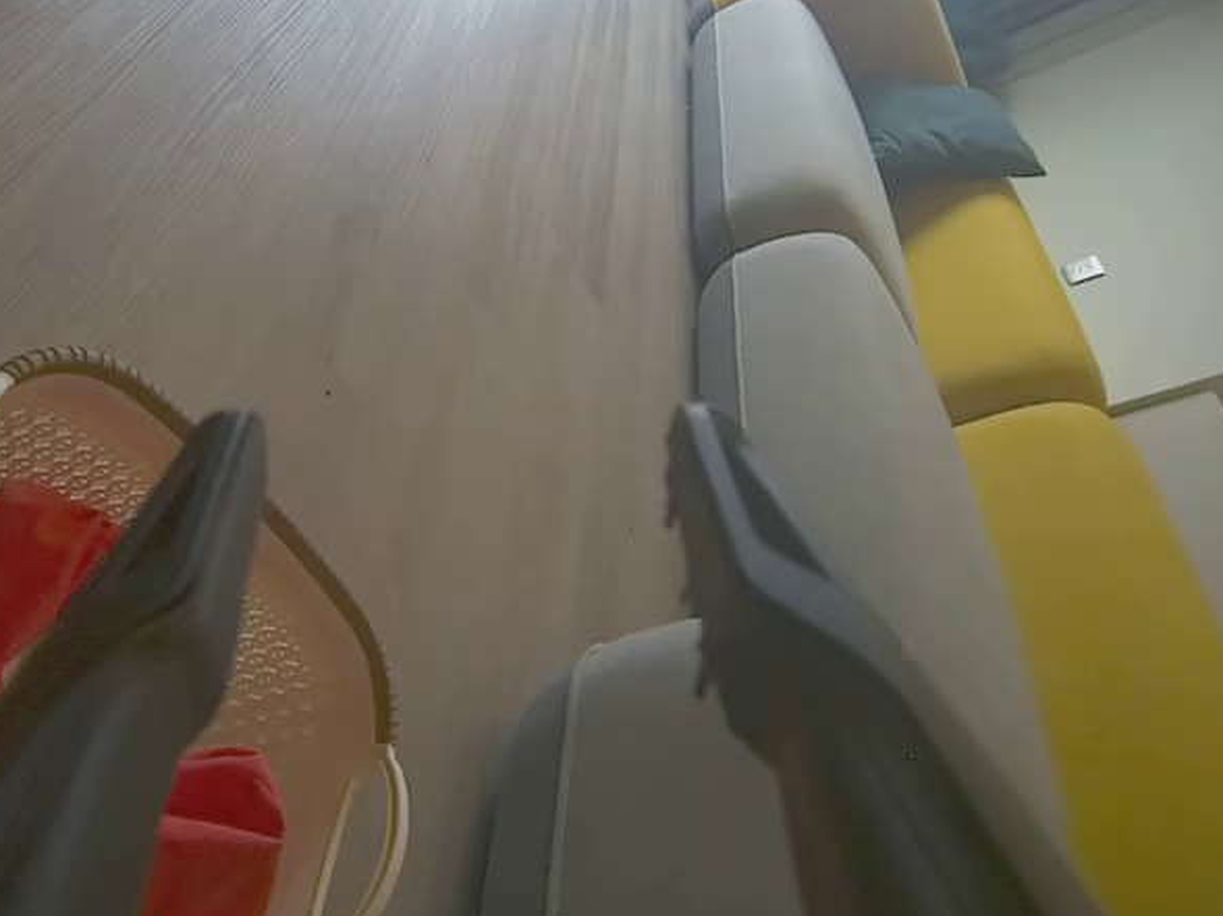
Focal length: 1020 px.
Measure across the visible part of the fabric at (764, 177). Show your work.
Real size ≈ 40.0 cm
Opposite edges: (693, 194), (869, 153)
Size in pixels = √((869 - 693)² + (194 - 153)²) = 181 px
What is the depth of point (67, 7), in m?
0.773
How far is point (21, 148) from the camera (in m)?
0.685
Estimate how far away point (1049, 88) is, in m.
3.449
